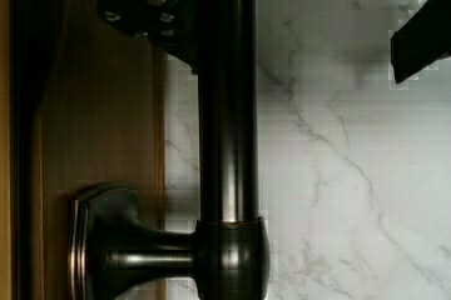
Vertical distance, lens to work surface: 0.215 m
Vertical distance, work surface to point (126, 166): 0.055 m
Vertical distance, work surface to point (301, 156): 0.000 m
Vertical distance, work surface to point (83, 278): 0.100 m
